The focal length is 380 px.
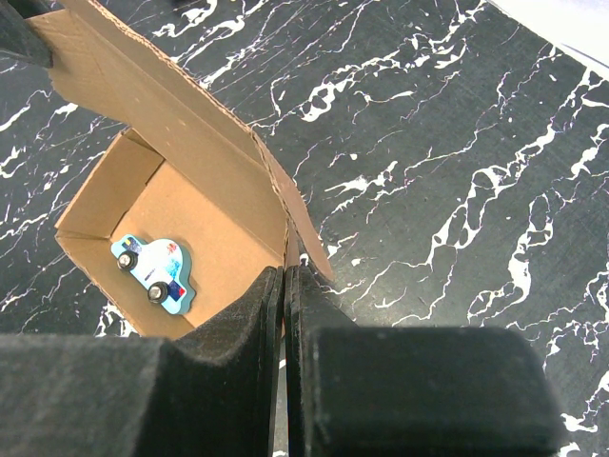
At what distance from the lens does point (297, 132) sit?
331mm

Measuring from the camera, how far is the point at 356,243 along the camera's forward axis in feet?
0.981

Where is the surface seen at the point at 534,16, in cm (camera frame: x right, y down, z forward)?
(20.3, -19.1, 32.8)

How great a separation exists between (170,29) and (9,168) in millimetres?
212

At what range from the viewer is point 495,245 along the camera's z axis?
0.285 meters

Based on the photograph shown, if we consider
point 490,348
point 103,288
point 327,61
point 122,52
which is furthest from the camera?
point 327,61

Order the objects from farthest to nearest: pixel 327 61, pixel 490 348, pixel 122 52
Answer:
pixel 327 61, pixel 122 52, pixel 490 348

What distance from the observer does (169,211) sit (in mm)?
315

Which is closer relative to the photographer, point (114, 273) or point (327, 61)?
point (114, 273)

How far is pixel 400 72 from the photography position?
0.334 meters

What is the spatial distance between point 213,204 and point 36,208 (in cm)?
18.1

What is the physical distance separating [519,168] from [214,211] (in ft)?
0.814

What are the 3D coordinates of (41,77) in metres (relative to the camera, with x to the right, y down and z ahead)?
(-0.276, -0.161, 0.387)

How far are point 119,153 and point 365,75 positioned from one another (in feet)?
0.721

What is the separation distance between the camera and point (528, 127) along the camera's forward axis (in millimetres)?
306

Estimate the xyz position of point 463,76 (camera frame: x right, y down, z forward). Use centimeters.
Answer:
(13.9, -13.6, 32.5)

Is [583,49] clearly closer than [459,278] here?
No

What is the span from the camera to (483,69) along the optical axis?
324 millimetres

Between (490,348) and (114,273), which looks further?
(114,273)

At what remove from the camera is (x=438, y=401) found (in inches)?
1.31

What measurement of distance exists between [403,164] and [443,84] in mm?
84

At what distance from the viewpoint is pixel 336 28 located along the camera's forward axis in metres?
0.355

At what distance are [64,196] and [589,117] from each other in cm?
46.2
